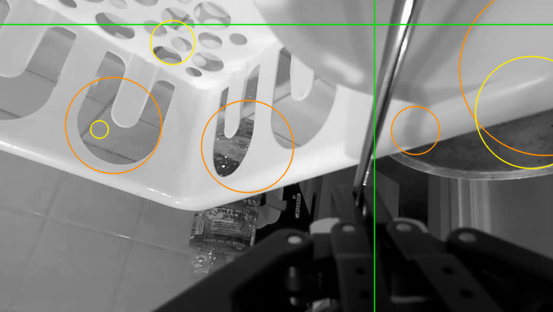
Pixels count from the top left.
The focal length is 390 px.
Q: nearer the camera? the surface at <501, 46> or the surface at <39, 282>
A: The surface at <501, 46>.
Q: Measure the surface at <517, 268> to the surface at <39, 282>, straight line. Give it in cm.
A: 55.0cm.
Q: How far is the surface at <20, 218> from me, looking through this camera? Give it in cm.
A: 49.6cm.
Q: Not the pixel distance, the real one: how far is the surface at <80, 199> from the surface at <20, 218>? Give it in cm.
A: 7.3cm.
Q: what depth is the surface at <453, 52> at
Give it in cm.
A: 14.0cm.
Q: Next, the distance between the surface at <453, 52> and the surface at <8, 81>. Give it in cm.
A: 47.6cm.
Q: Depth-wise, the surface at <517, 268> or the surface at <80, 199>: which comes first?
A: The surface at <517, 268>.
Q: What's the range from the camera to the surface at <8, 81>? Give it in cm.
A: 44.3cm.
